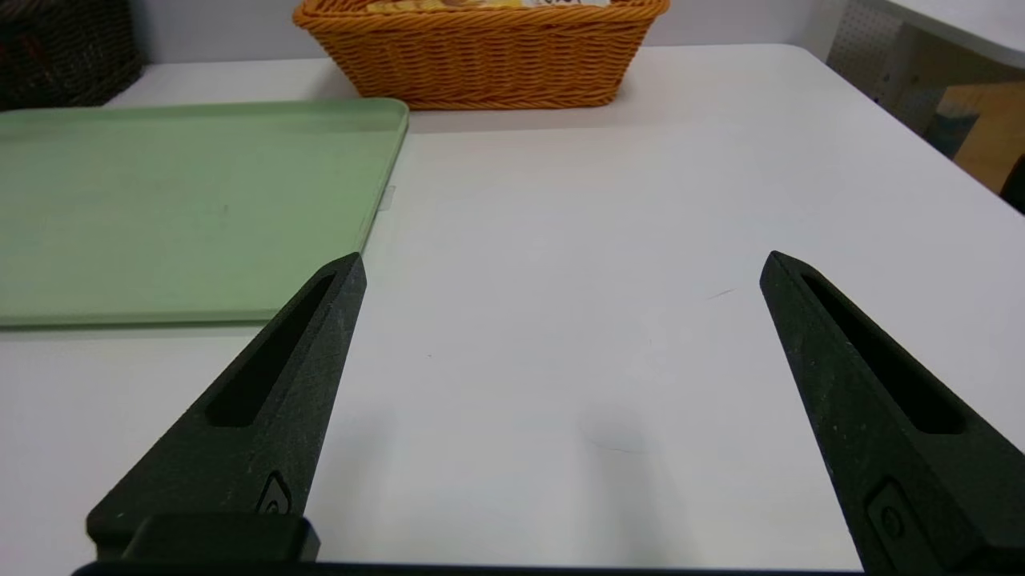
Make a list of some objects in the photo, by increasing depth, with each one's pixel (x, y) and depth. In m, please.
green tray: [215, 213]; 0.330 m
brown wicker basket: [571, 56]; 0.406 m
dark wicker basket: [54, 53]; 0.442 m

